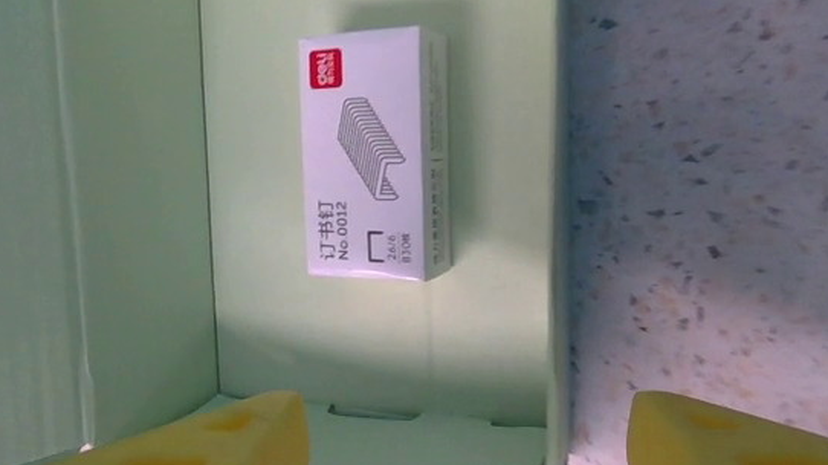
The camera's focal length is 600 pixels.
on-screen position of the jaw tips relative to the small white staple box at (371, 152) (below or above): below
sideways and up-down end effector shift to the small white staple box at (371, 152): left: 2.0 cm / up: 2.3 cm
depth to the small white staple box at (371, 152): 13.1 cm
